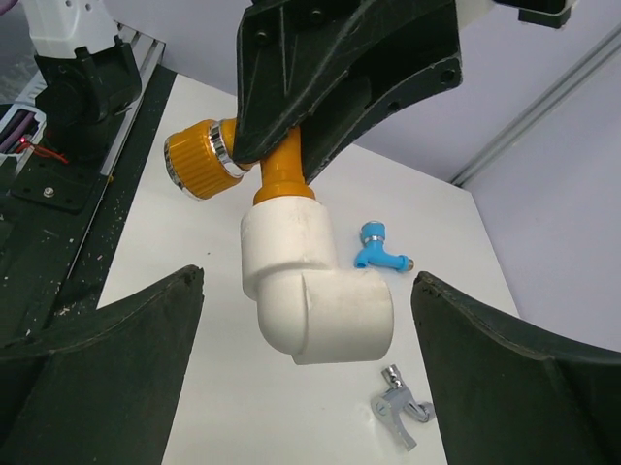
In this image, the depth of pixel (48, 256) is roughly 15 in.
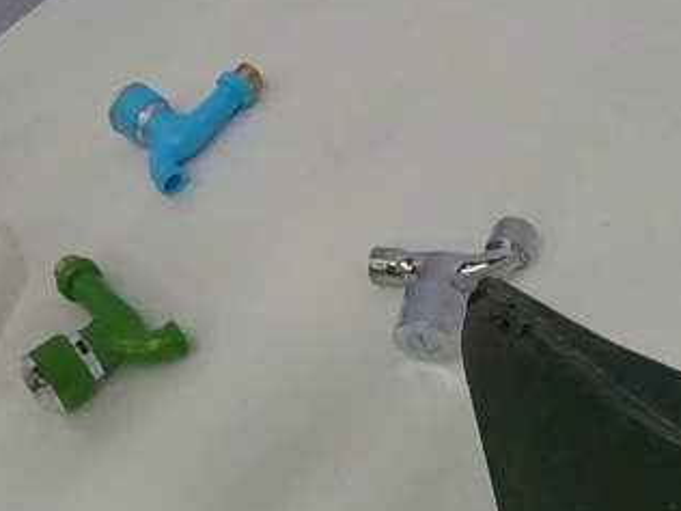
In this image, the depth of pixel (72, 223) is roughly 21 in.
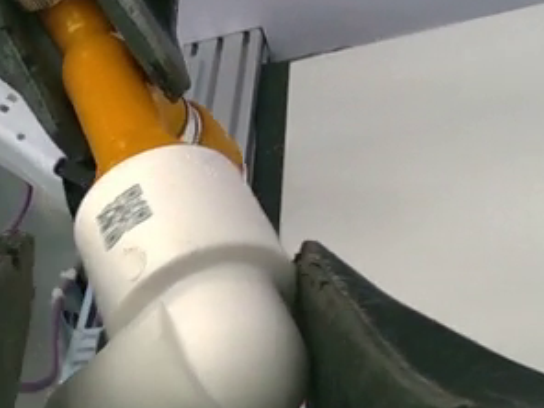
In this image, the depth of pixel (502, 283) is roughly 19 in.
